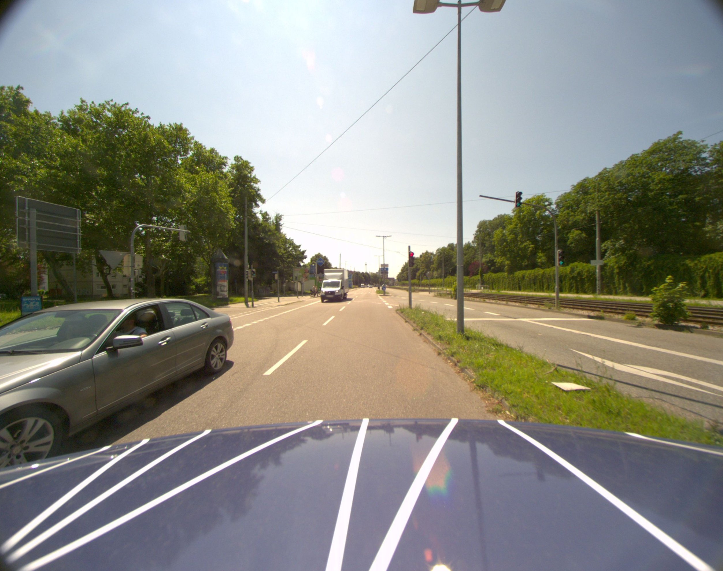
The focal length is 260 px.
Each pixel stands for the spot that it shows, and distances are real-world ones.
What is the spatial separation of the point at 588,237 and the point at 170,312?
4757 centimetres

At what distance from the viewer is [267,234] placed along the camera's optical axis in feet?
173

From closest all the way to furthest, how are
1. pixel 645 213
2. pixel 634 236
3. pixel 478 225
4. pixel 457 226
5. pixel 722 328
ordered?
pixel 457 226
pixel 722 328
pixel 645 213
pixel 634 236
pixel 478 225

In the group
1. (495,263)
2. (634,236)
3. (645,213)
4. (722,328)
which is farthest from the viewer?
(495,263)

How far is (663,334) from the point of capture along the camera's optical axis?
27.3ft

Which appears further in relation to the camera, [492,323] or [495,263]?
[495,263]

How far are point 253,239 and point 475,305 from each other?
41628 mm

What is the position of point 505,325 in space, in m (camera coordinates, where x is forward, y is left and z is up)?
(10.17, -5.64, -1.55)

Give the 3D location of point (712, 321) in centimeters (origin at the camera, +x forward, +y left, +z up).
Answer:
(981, -1342, -137)

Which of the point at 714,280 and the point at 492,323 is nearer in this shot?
the point at 492,323

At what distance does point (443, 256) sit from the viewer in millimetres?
75392

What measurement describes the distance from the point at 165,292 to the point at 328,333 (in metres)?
51.1

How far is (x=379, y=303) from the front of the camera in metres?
22.9

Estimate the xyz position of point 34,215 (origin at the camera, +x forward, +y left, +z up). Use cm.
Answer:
(1255, 1521, 326)

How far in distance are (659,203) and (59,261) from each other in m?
58.6

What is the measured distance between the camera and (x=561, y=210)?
38.7 meters

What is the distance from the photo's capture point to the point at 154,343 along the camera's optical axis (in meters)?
3.72

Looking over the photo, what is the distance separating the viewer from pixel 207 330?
15.4 feet

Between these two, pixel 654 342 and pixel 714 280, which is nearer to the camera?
pixel 654 342

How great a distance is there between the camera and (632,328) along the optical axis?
9.20 meters

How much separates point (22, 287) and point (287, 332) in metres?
85.2

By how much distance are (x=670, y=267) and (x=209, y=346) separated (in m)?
29.1

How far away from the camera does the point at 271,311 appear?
730 inches
